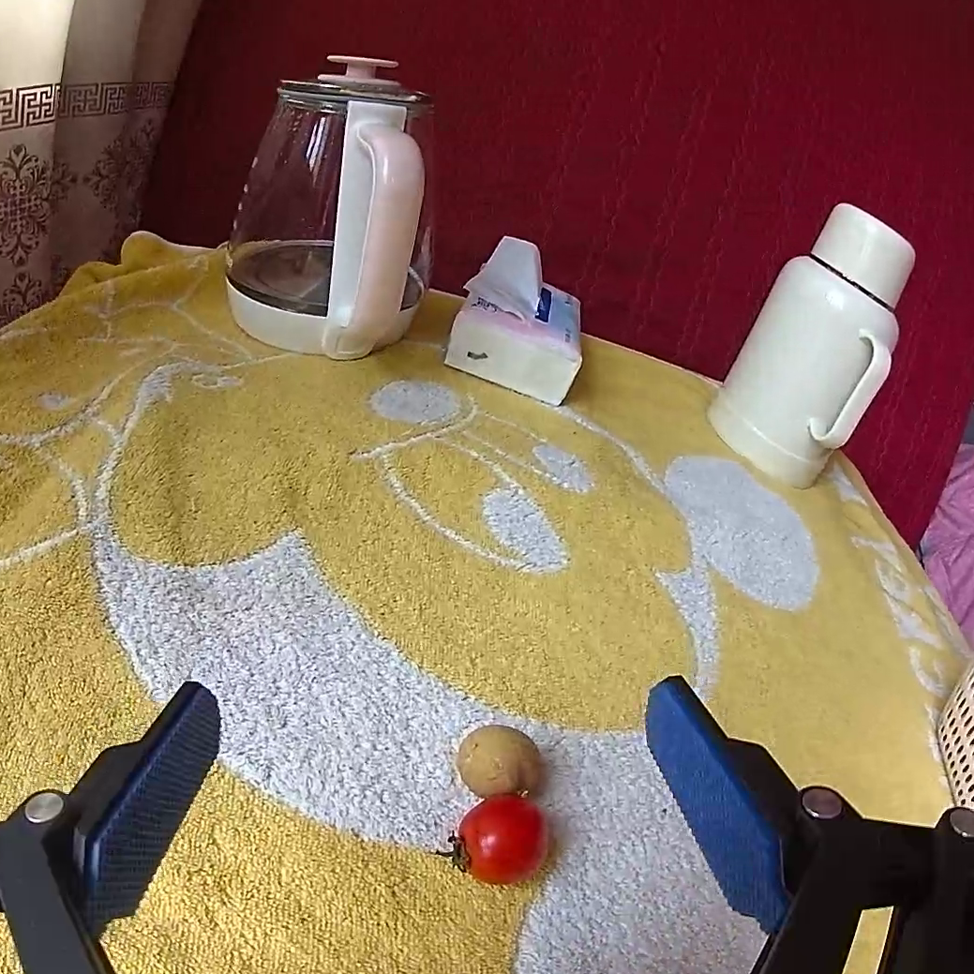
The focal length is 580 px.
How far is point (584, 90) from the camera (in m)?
0.712
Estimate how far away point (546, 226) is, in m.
0.832
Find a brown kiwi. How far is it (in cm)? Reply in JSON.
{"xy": [499, 756], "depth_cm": 17.2}
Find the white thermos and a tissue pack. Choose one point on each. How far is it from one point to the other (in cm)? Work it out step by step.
White thermos: at (813, 347), depth: about 36.9 cm
Tissue pack: at (516, 339), depth: about 38.2 cm
Gap across the image: about 24.3 cm
Depth gap = 38.2 - 36.9 = 1.3 cm
Straight-line distance = sqrt(gap across the image^2 + depth gap^2) = sqrt(24.3^2 + 1.3^2) = 24.3 cm
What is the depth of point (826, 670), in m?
0.269
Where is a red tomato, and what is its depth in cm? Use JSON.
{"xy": [501, 838], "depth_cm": 15.1}
